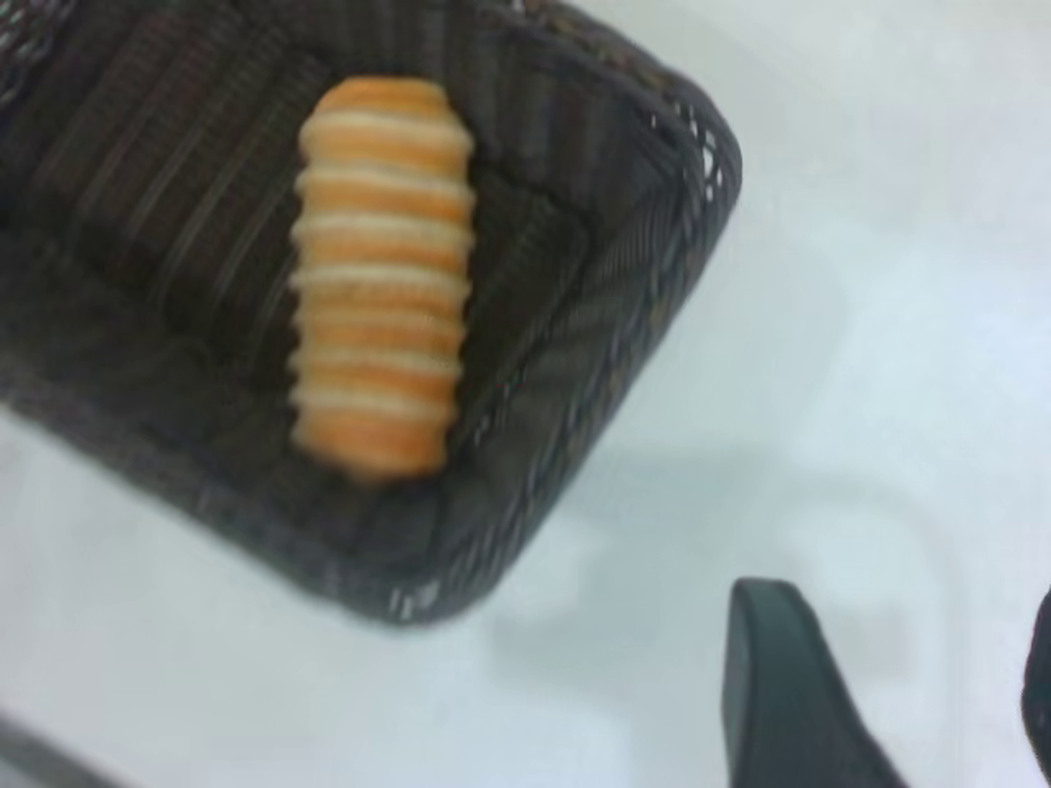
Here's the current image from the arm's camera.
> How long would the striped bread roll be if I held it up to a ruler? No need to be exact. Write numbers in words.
One hundred forty-four millimetres
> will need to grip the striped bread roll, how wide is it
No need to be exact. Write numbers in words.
Sixty-two millimetres
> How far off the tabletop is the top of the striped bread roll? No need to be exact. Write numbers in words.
Fifty-nine millimetres
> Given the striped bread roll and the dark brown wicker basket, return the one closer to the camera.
The striped bread roll
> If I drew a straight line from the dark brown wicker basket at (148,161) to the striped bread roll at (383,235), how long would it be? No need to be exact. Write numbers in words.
One hundred twenty-two millimetres
